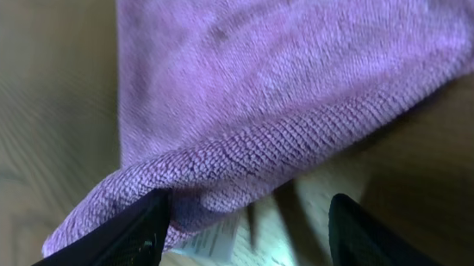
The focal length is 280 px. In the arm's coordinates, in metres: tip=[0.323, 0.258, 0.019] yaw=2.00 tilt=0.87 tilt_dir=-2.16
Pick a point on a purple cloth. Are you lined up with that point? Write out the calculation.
Purple cloth: pixel (283, 50)
Spot straight below the gripper: (286, 210)
Gap right in the image ≈ 0.007 m
Gap up in the image ≈ 0.068 m
Image right, in the arm's axes = (cos(yaw), sin(yaw)) = (cos(2.00), sin(2.00)) = (-0.416, 0.909)
Image up, in the arm's axes = (-sin(yaw), cos(yaw)) = (-0.909, -0.416)
Move = gap right · image right + gap up · image up = 0.007 · (-0.416, 0.909) + 0.068 · (-0.909, -0.416) = (-0.065, -0.022) m
Goal = tip + move = (0.323, 0.258) + (-0.065, -0.022) = (0.258, 0.236) m
Length of the move = √((-0.065)² + (-0.022)²) = 0.069 m
Lined up (within 0.02 m)? 0.069 ≥ 0.02, so no
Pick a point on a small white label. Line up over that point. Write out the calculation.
Small white label: pixel (209, 245)
Spot straight below the gripper: (286, 210)
Gap right in the image ≈ -0.040 m
Gap up in the image ≈ -0.018 m
Image right, in the arm's axes = (cos(yaw), sin(yaw)) = (cos(2.00), sin(2.00)) = (-0.416, 0.909)
Image up, in the arm's axes = (-sin(yaw), cos(yaw)) = (-0.909, -0.416)
Move = gap right · image right + gap up · image up = -0.040 · (-0.416, 0.909) + (-0.018) · (-0.909, -0.416) = (0.033, -0.029) m
Goal = tip + move = (0.323, 0.258) + (0.033, -0.029) = (0.356, 0.229) m
Length of the move = √(0.033² + (-0.029)²) = 0.044 m
Lined up to begin with (within 0.02 m)? 0.044 ≥ 0.02, so no
